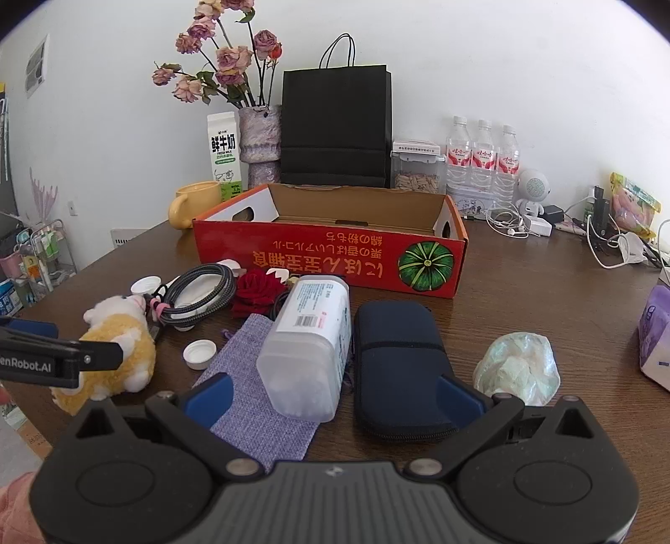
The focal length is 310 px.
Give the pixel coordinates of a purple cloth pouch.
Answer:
(255, 379)

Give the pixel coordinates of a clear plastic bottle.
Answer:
(310,347)

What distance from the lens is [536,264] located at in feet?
1.39

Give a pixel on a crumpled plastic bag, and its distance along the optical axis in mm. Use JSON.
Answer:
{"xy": [519, 368], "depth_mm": 169}

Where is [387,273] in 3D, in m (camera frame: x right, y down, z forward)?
(0.057, -0.032, 0.333)

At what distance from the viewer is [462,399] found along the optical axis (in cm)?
10.2

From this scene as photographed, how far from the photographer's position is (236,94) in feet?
2.03

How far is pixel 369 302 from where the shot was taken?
11.12 inches

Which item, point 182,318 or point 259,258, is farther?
point 259,258

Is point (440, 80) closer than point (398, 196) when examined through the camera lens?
No

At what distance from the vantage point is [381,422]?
0.17 metres

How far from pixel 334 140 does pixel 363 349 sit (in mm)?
574

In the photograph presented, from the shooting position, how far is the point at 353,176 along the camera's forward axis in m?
0.67

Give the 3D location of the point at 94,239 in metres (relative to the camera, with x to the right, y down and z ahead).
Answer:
(-1.231, -0.322, 1.220)

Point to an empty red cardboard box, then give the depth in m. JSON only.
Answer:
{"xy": [331, 260], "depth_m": 0.340}

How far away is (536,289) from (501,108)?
0.52 meters

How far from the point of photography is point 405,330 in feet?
0.80

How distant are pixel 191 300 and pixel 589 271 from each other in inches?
24.36

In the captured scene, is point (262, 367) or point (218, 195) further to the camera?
point (218, 195)

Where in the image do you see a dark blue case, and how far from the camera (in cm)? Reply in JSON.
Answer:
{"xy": [398, 364], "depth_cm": 21.1}

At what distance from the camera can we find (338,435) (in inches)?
7.51

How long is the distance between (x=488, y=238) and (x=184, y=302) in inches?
19.67
